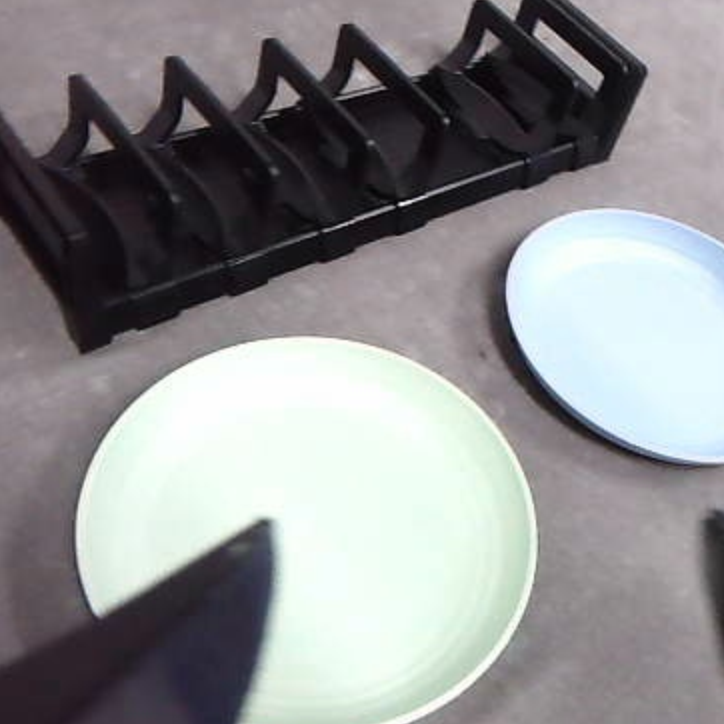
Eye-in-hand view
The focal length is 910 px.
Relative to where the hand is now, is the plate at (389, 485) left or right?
left
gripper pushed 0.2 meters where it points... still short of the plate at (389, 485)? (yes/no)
yes
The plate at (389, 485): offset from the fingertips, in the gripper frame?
left by 0.052 meters, down by 0.143 meters, forward by 0.294 meters
